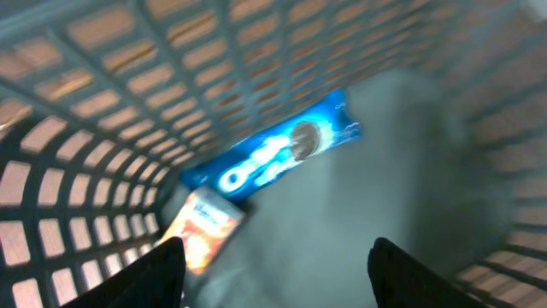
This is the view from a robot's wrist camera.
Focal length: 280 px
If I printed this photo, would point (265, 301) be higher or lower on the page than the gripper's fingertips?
Point (265, 301) is lower in the photo.
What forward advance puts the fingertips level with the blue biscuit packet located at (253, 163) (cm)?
Roughly 19.4 cm.
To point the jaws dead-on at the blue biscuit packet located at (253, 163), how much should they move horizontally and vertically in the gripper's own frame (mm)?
Shift 24 mm to the left and 69 mm down.
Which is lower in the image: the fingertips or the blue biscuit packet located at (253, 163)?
The fingertips are lower in the image.
